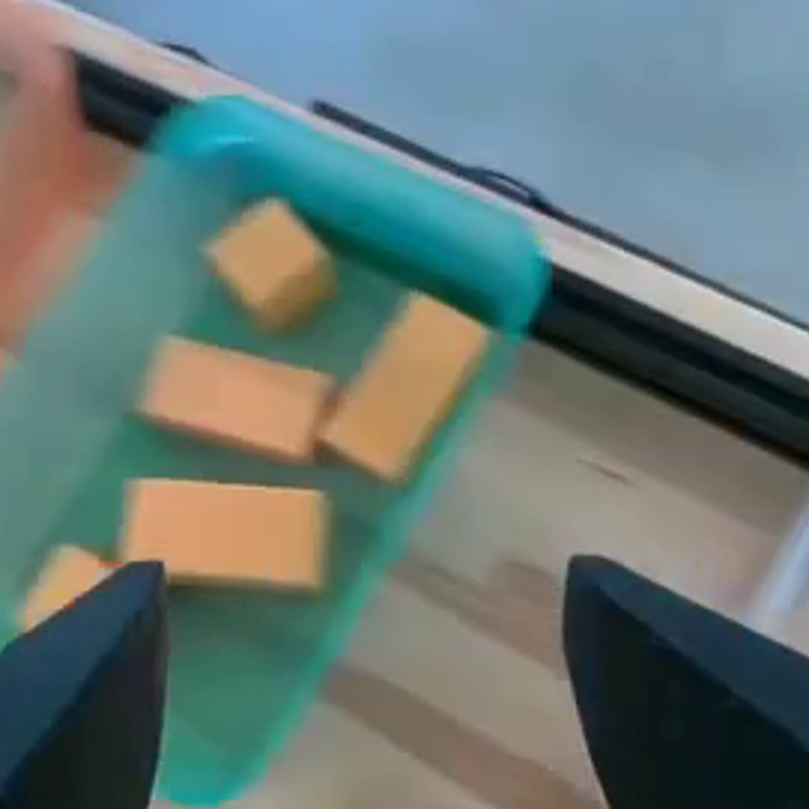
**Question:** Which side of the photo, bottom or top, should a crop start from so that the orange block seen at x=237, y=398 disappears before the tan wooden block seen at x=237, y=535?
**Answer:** top

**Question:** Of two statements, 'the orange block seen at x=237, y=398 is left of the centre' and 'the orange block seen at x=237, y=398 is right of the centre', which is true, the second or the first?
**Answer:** the first

